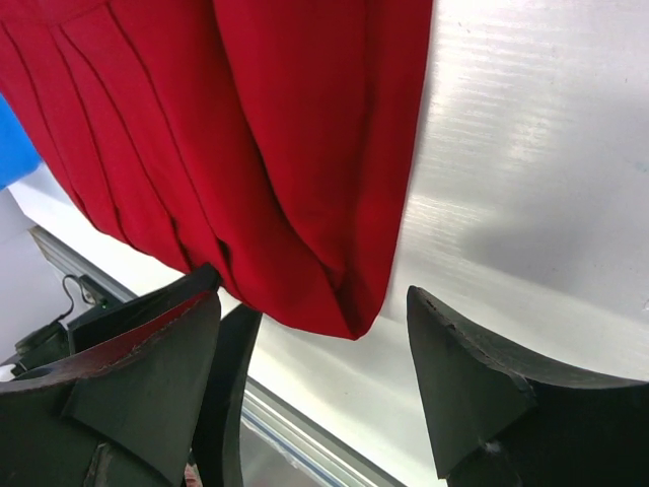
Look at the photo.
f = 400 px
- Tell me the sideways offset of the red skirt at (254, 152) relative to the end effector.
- 22 mm to the left
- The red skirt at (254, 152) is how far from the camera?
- about 156 mm
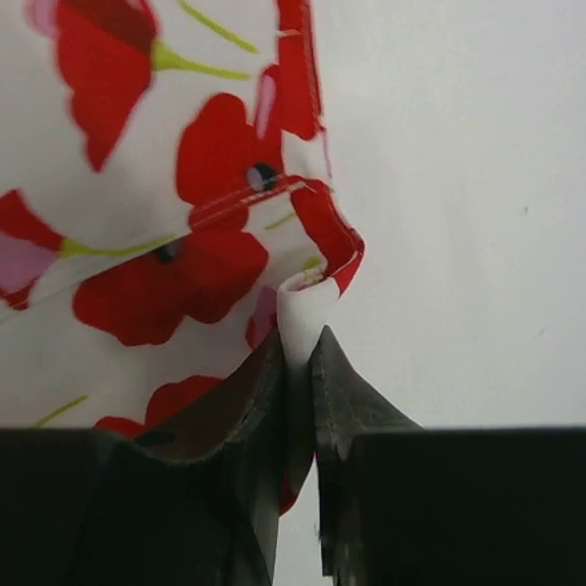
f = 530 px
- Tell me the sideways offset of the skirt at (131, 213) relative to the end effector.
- 46 mm to the left
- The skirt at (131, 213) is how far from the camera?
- about 143 mm
